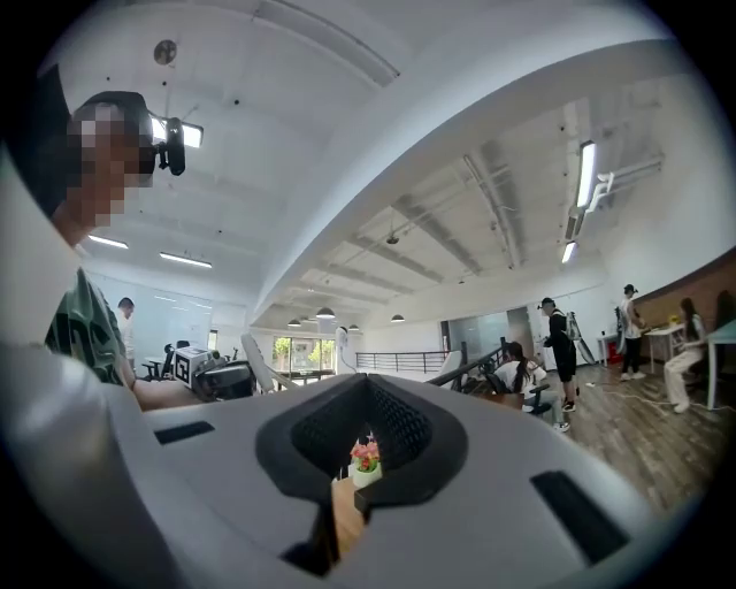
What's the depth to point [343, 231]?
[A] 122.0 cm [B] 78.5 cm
A
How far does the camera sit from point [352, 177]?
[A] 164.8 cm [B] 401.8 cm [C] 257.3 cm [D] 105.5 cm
D
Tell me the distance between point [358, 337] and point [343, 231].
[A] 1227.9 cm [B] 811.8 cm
B
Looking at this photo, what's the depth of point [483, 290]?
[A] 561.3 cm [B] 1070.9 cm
A
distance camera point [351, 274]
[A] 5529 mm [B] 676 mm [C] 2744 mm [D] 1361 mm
A
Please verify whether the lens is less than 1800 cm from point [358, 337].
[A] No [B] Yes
B
